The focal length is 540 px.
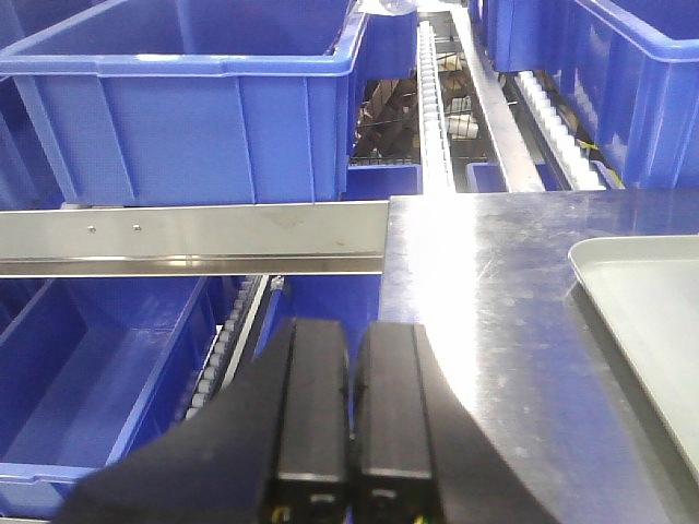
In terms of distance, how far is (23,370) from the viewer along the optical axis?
107.4 centimetres

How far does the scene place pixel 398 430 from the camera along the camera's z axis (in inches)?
3.32

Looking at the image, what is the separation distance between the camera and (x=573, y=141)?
705mm

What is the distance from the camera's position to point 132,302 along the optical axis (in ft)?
4.190

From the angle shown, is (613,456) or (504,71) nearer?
(613,456)

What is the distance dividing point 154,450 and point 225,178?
0.522m

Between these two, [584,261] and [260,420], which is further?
[584,261]

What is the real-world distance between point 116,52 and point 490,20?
58.7 centimetres

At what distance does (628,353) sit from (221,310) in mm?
1081

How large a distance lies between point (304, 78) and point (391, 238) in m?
0.172

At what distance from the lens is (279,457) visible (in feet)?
0.249

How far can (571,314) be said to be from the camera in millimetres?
354

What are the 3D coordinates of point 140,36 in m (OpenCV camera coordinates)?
(-0.297, -0.301, 0.816)

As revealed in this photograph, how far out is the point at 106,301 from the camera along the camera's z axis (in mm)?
1273

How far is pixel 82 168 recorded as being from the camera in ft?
1.910

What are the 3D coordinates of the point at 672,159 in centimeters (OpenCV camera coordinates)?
(32.7, -7.5, 53.0)

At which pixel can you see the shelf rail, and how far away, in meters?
(197,235), 0.622 meters

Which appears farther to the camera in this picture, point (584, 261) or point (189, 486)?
point (584, 261)

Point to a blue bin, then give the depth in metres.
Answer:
(186, 109), 0.532 metres
